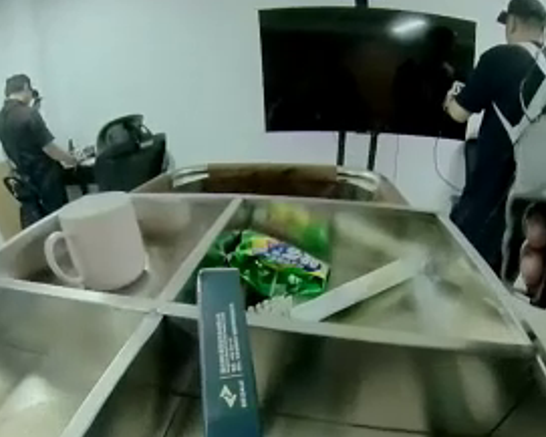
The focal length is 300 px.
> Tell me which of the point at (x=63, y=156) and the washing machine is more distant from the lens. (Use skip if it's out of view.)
skip
> Distance of the point at (x=355, y=135) from the lens?
264 centimetres.
> At which pixel can you see a thin dark blue box, and how far away, in cm? (Use skip if it's out of view.)
(x=224, y=371), 10 centimetres
> what depth is the point at (x=115, y=135) at
Close to 135 centimetres.
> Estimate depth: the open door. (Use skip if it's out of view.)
skip
